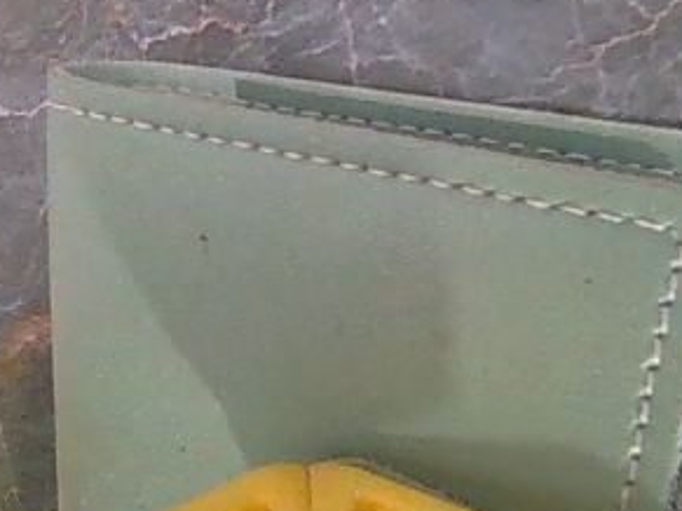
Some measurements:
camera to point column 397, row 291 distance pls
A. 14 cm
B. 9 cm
B
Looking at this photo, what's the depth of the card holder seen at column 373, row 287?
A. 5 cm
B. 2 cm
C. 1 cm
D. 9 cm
D
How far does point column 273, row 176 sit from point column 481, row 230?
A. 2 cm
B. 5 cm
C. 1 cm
A
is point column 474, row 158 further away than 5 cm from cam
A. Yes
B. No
A
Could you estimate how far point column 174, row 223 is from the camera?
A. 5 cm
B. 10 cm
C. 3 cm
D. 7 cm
B
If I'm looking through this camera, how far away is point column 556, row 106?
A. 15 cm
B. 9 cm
B
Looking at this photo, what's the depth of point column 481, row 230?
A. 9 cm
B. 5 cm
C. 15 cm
A
